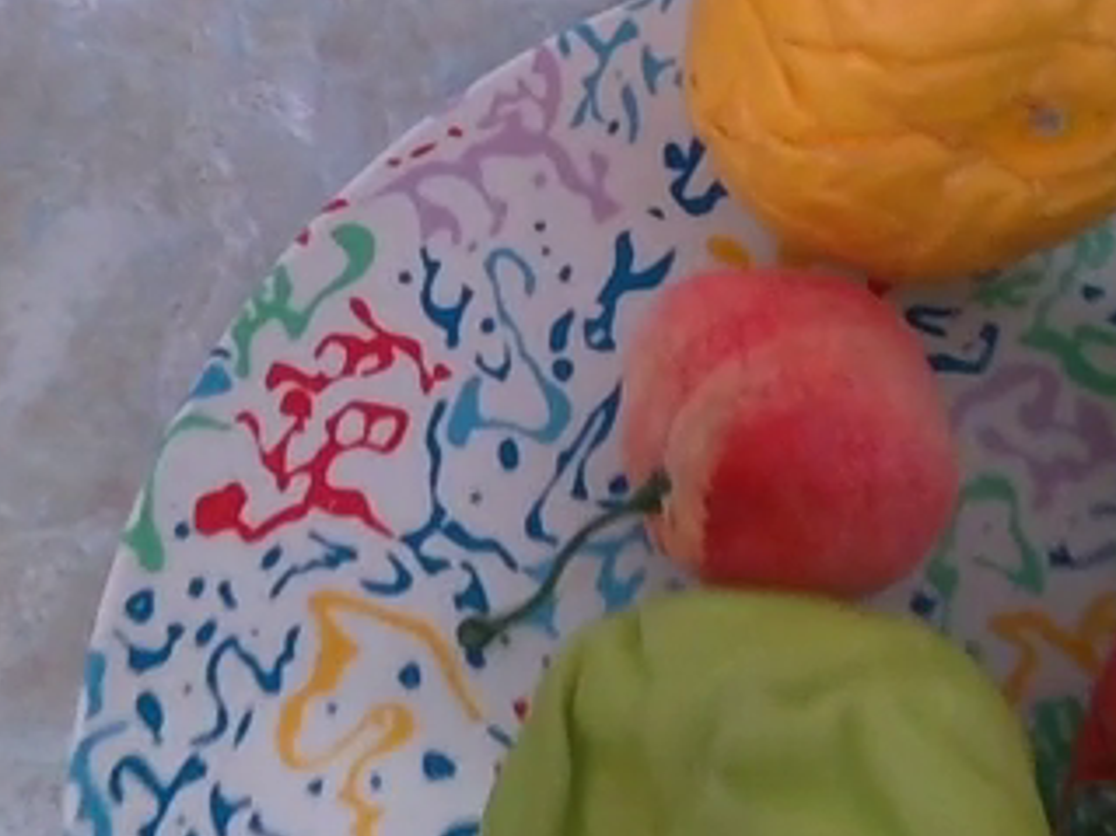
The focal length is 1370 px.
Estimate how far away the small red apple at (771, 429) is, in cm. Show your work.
Real size ≈ 3.8 cm
Endpoints: (623, 417), (954, 444)
Size in pixels = √((954 - 623)² + (444 - 417)²) = 332 px
Depth = focal length × real size / size in pixels = 1370 × 3.8 / 332 = 15.7 cm
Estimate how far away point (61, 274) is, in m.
0.21
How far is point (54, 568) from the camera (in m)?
0.20
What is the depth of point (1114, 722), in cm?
14.8
